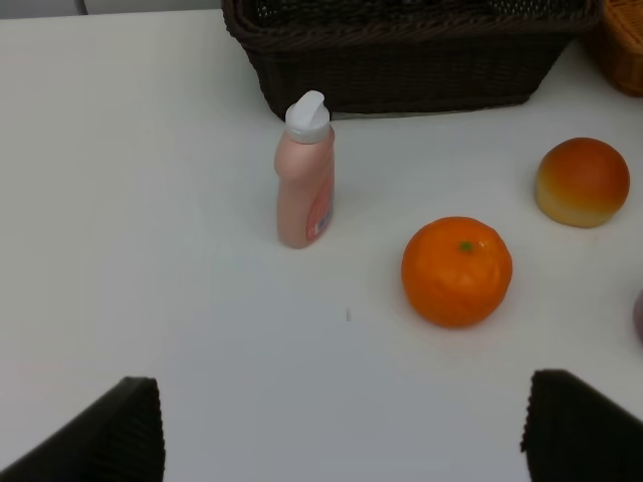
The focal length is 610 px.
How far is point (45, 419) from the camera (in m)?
0.371
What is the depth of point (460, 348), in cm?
40.6
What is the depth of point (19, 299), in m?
0.420
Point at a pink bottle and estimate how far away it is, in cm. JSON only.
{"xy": [306, 171], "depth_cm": 39.4}
